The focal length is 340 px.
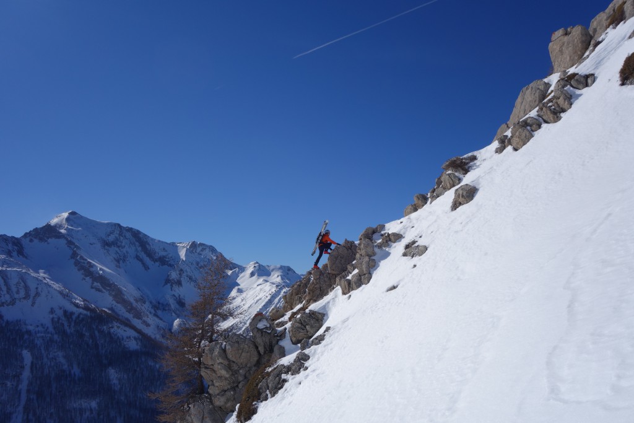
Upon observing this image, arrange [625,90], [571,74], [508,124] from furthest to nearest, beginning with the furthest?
[508,124] → [571,74] → [625,90]

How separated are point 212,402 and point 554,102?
42.2 metres

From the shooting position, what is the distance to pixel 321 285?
4075 centimetres

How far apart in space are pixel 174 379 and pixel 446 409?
90.0 feet

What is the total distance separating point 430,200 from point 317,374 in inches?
971

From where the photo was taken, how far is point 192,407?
2872 cm

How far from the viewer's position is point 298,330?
30703 millimetres

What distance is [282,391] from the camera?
23578mm

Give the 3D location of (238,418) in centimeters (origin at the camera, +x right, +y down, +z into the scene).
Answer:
(-585, 1537, 2545)

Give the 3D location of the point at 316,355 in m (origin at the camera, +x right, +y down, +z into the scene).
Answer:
(-0.07, 10.66, 25.50)

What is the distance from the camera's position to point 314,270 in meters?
43.3

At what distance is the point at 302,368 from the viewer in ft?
81.8

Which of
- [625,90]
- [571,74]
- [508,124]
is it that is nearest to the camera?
[625,90]

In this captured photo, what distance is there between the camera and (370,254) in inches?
1441

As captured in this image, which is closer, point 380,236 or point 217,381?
point 217,381

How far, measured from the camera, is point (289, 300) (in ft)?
152

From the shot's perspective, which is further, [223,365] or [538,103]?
[538,103]

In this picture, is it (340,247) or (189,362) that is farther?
(340,247)

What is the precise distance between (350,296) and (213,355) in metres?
13.2

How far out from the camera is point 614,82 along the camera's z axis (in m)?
28.1

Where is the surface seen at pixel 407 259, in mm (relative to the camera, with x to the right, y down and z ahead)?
(8052, 4316, 30703)

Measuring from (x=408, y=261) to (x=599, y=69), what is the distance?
2614 cm

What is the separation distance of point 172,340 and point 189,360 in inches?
98.6
